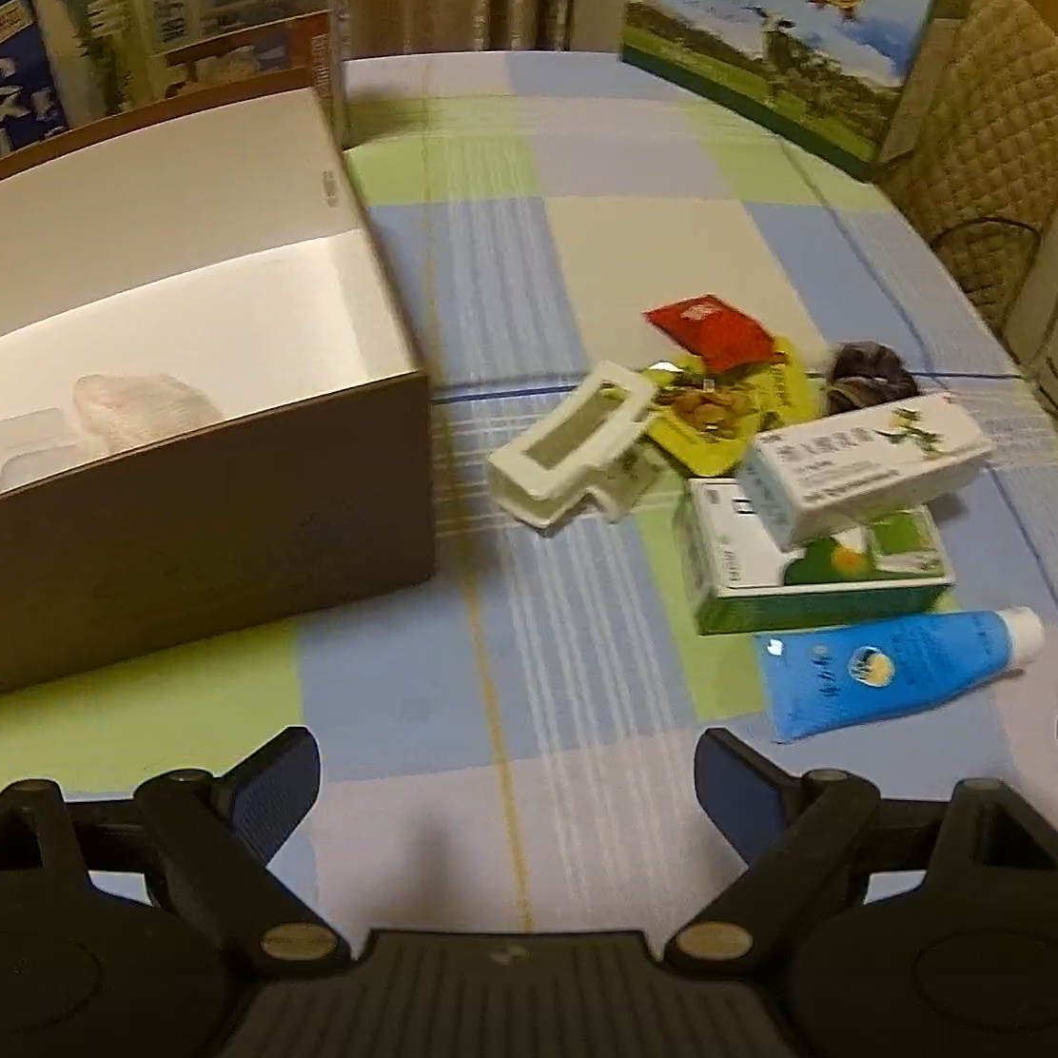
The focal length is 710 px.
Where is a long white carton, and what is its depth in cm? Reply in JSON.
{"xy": [869, 463], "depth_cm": 25.4}
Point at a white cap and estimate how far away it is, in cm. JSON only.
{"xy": [1025, 637], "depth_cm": 24.9}
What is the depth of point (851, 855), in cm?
7.7
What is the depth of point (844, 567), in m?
0.26
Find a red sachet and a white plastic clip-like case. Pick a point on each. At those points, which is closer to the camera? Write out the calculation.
Red sachet: at (707, 330), depth ≈ 33.0 cm
White plastic clip-like case: at (574, 444), depth ≈ 29.7 cm
Compare the depths: 29.7 < 33.0
Closer to the camera: white plastic clip-like case
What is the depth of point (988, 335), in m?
0.39
